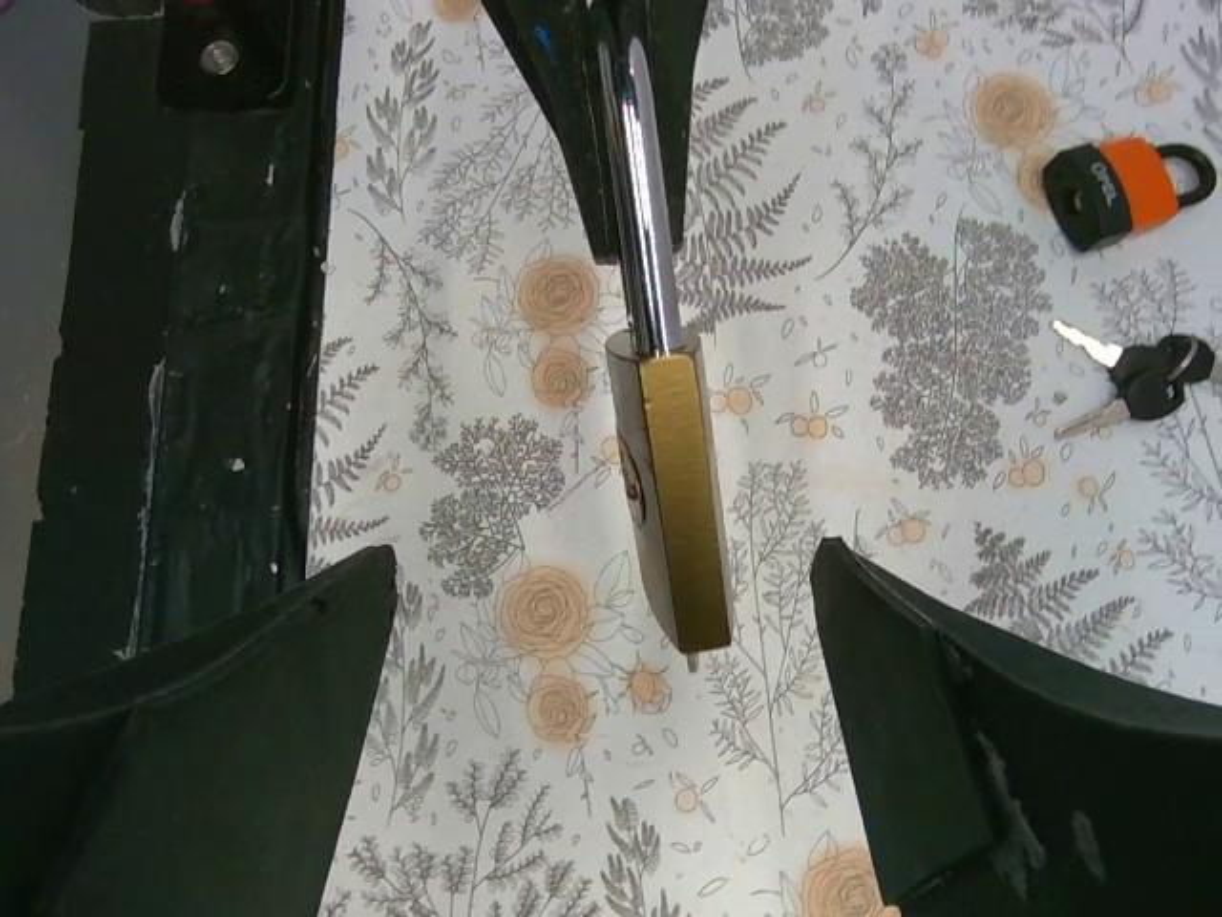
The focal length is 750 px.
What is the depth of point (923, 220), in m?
0.353
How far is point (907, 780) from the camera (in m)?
0.103
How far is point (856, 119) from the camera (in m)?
0.364
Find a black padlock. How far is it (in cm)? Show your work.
Location: (1110, 191)
Opposite edges: (1114, 142), (1147, 227)
Size in pixels = sqrt((1147 - 1114)^2 + (227 - 142)^2) = 91 px
Actual size: about 4.2 cm
Depth = focal length * actual size / size in pixels = 750 * 4.2 / 91 = 34.6 cm
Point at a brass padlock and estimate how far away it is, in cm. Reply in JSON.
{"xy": [655, 367], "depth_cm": 11.9}
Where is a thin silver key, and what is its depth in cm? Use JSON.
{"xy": [1104, 354], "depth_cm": 33.6}
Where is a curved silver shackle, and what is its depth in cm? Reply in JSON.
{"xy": [646, 256], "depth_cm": 12.5}
